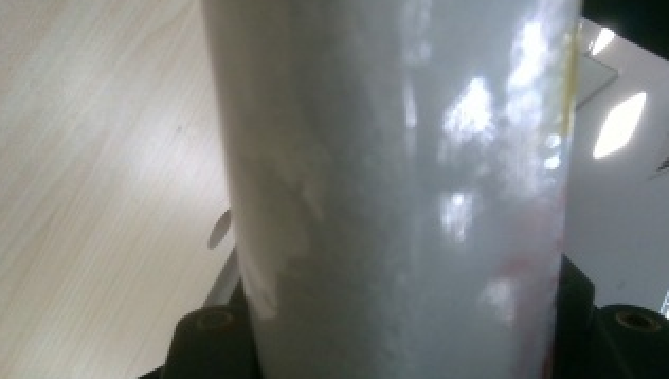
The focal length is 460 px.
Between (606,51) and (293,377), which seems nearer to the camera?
(293,377)

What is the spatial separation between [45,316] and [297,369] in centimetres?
27.9

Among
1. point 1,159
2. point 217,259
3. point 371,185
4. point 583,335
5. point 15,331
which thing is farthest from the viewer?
point 217,259

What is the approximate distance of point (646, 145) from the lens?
279.4 cm

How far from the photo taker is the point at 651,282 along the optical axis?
7.755 feet

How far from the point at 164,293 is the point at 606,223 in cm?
300.4

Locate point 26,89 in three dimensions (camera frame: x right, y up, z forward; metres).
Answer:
(-0.125, 0.040, 0.195)

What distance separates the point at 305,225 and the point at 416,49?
23 mm

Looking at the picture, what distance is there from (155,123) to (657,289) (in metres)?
2.781

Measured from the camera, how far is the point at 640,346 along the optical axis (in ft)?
0.211

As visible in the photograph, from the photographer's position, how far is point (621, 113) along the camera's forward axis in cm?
309.5

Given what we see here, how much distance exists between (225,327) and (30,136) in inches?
7.12

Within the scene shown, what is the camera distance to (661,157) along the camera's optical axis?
8.762ft

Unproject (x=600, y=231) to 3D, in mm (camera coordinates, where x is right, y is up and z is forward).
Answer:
(1673, -266, 2800)

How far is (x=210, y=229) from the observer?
1.535 ft

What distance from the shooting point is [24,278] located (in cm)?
24.6

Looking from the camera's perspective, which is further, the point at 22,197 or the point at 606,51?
the point at 606,51

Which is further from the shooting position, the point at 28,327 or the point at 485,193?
the point at 28,327

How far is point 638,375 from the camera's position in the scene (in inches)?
2.29

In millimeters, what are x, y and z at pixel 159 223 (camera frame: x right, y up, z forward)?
(-135, -27, 362)

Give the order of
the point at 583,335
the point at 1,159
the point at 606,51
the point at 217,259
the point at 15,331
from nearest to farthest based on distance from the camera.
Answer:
the point at 583,335 → the point at 1,159 → the point at 15,331 → the point at 217,259 → the point at 606,51

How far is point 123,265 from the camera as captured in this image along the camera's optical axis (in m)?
0.338

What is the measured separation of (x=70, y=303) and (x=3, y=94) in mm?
162
